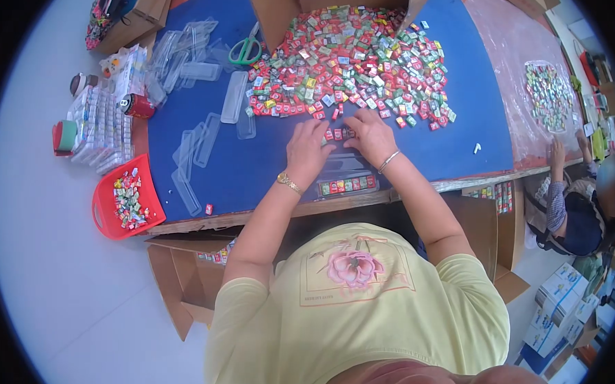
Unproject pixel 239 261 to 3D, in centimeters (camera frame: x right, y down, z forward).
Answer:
(-12.0, 12.1, 34.4)

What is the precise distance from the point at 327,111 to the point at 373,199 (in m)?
0.224

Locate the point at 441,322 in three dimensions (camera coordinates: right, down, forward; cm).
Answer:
(14.4, 14.0, 16.2)

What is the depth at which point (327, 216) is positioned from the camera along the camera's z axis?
1.790 ft

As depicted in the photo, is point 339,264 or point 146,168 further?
point 146,168

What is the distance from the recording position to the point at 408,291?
0.697ft

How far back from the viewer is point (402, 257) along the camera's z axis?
26.8 centimetres

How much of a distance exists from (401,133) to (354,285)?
1.215 ft

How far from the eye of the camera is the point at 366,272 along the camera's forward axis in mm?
255

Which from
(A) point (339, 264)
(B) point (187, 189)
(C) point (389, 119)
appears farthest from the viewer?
(B) point (187, 189)

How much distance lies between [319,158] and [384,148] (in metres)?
0.128

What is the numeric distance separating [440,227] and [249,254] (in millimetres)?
355

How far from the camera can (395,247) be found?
0.955 feet

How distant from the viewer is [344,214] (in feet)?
1.792

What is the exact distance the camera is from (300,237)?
460 mm

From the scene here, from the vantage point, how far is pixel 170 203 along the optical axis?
0.527 meters

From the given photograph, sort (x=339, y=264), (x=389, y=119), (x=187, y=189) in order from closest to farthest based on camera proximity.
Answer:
(x=339, y=264)
(x=389, y=119)
(x=187, y=189)

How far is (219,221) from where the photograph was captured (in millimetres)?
492

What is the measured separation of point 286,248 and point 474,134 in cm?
56.4

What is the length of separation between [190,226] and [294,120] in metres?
0.388

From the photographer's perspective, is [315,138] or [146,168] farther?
[146,168]

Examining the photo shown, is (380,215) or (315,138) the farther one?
(380,215)

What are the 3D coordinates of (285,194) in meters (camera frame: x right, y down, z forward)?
(-0.042, 0.004, 0.400)
